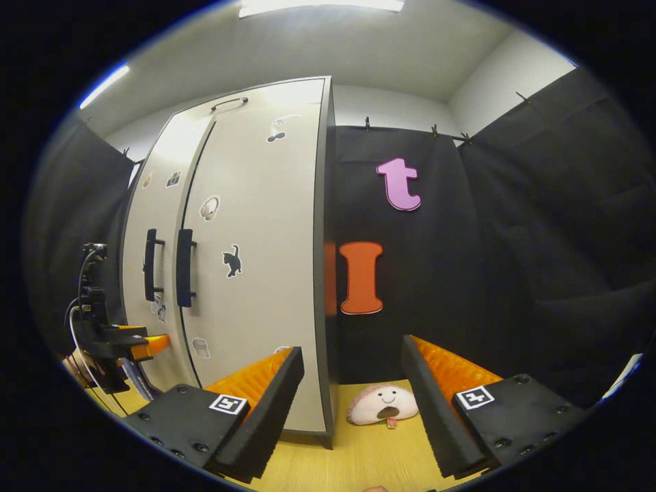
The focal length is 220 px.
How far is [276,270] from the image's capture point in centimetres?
31.3

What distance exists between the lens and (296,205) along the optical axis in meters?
0.331

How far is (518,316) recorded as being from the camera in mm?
563

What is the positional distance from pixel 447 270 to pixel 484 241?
25.2cm

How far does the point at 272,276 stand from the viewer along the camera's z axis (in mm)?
312

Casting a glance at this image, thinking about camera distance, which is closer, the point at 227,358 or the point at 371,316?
the point at 227,358

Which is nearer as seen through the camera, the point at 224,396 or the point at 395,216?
the point at 224,396

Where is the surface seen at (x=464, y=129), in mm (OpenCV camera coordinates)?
(1262, -1285, 1490)

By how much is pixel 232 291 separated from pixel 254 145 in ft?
0.996

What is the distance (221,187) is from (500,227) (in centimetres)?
100.3

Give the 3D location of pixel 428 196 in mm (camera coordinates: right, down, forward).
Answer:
(448, -258, 887)

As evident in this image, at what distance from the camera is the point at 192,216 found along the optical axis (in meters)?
0.339

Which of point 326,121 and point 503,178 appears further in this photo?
point 503,178

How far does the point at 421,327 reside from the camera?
0.784 metres

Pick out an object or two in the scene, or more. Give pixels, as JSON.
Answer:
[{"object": "pink plush toy", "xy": [383, 404]}, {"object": "light wooden table", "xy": [359, 451]}]

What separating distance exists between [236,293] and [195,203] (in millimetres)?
203

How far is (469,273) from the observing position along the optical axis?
31.26 inches

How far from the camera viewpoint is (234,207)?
1.103 ft
